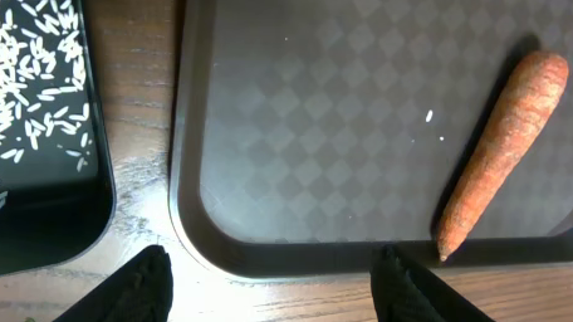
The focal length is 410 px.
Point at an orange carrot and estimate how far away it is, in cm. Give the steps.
Position in the image: (532, 93)
Edges: (441, 261), (553, 52)
Size in pixels = sqrt((553 - 441)^2 + (261 - 52)^2) = 237 px
True size: about 12.9 cm
Depth = focal length * true size / size in pixels = 410 * 12.9 / 237 = 22.3 cm
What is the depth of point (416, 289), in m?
0.069
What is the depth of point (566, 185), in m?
0.266
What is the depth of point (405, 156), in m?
0.228
